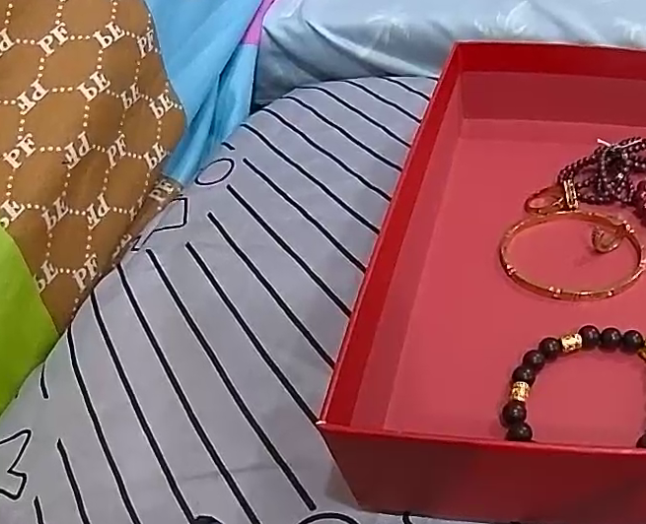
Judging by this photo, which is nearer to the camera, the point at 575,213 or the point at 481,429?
the point at 481,429

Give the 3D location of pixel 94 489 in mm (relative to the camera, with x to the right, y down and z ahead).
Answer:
(-90, 80, 206)

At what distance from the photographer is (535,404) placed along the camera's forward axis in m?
0.188

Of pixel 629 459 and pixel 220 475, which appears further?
pixel 220 475

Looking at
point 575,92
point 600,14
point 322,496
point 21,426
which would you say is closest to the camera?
point 322,496

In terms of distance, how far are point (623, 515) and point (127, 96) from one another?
0.995ft

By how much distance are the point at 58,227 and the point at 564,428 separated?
24.3 cm

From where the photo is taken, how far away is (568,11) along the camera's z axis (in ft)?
1.118

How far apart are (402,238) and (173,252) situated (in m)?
0.132

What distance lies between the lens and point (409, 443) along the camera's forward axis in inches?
5.46

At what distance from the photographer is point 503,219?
0.859ft

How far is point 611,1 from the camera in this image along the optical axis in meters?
0.354

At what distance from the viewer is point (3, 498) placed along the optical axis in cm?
21.0

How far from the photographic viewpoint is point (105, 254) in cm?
31.0

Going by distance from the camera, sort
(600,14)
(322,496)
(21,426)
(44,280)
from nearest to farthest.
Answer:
1. (322,496)
2. (21,426)
3. (44,280)
4. (600,14)

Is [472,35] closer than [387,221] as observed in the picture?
No

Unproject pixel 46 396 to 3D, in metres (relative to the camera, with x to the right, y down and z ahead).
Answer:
(-0.125, 0.054, 0.246)

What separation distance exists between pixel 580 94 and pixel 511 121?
4.2cm

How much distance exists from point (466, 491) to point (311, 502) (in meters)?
0.056

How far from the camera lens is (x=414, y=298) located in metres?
0.237

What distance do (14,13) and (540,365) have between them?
0.301 meters

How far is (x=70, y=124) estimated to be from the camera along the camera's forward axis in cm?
28.2

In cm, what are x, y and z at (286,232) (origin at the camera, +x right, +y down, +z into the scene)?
(-1.8, -1.4, 29.0)
